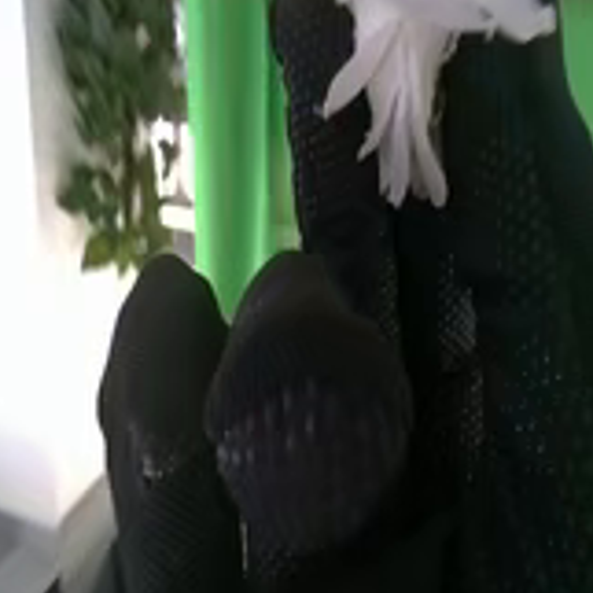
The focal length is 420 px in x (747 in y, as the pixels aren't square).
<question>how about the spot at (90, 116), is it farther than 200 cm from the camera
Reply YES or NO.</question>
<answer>YES</answer>
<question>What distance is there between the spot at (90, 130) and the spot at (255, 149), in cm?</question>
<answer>171.5 cm</answer>
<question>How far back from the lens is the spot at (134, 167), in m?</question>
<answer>2.669 m</answer>
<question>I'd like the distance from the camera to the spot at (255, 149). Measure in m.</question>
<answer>1.178 m</answer>
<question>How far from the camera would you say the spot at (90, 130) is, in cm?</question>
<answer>248.1 cm</answer>
